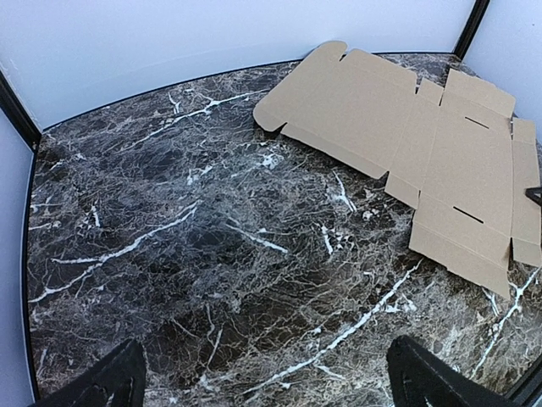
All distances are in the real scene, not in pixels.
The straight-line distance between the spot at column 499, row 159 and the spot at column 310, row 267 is 46.3 cm.
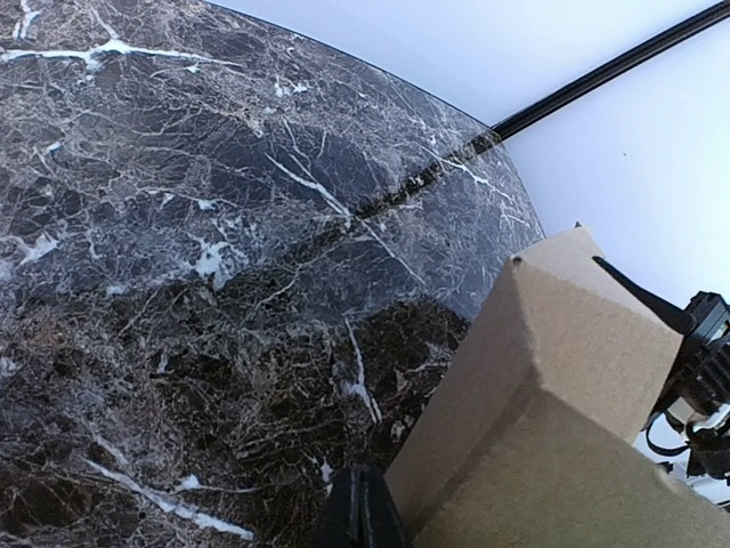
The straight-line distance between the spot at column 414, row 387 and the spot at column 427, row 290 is 9.1 cm.
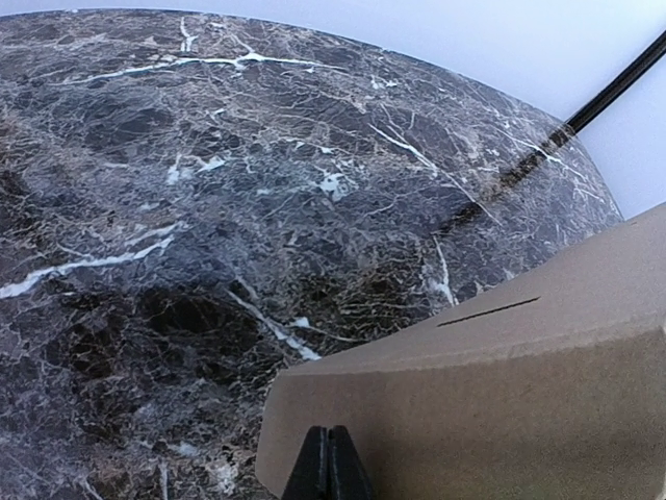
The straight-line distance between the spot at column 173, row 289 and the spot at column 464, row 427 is 17.0 cm.
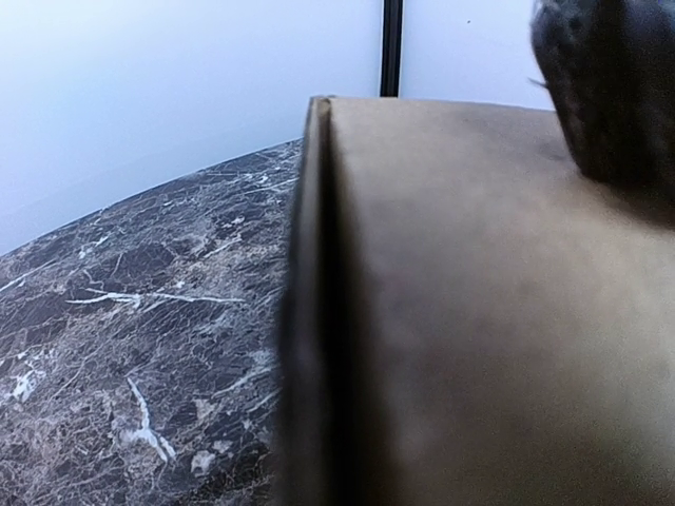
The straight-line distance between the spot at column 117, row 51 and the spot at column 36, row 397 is 41.0 cm.
